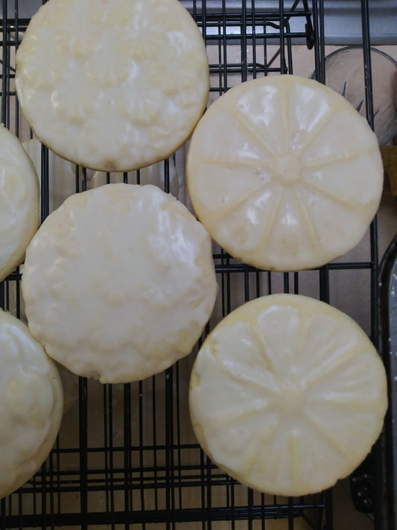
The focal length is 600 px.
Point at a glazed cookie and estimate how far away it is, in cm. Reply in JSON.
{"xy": [118, 282], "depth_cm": 22.2}
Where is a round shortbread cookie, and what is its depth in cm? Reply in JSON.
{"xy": [287, 394], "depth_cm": 21.8}
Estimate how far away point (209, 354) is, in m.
0.225
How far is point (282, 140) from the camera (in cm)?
22.6
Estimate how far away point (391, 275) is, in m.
0.266
